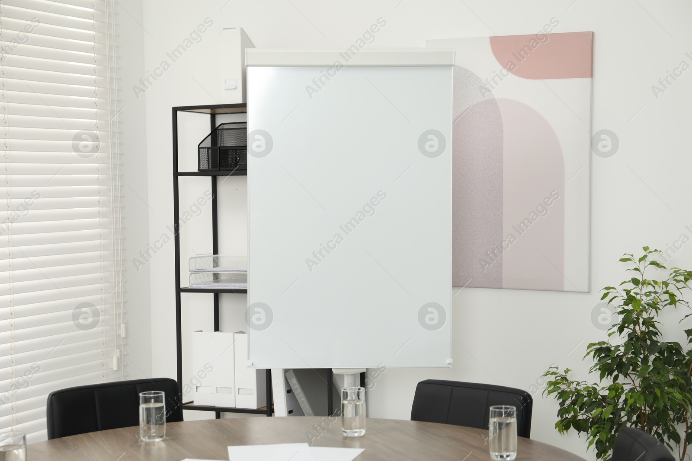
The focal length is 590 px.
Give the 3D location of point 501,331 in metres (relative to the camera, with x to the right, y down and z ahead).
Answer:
(0.78, 0.50, 2.94)

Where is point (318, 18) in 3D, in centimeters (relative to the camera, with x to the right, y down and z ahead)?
(-15, -114, 316)

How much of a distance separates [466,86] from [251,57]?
1063 millimetres

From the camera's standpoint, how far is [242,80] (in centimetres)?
304

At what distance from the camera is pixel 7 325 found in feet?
9.12

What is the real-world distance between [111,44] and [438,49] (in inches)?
73.5

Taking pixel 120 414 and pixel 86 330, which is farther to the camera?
pixel 86 330

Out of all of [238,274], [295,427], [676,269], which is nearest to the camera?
[295,427]

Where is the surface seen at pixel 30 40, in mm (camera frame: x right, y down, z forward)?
(-1551, -935, 2910)

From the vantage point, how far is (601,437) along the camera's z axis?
233cm

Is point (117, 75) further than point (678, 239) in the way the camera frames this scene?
Yes

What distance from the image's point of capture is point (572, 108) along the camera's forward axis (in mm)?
2787

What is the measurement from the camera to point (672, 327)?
8.72 ft

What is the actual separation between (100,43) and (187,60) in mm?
466

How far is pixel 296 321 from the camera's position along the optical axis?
269cm

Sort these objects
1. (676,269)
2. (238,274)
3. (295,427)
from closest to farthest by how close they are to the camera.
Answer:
(295,427) → (676,269) → (238,274)

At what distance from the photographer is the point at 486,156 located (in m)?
2.92

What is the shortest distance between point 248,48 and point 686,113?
205 centimetres

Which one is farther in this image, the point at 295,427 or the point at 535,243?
the point at 535,243

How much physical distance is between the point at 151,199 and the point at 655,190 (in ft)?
8.87

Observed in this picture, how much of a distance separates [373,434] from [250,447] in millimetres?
378

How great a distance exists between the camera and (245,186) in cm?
334

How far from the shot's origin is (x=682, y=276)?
103 inches
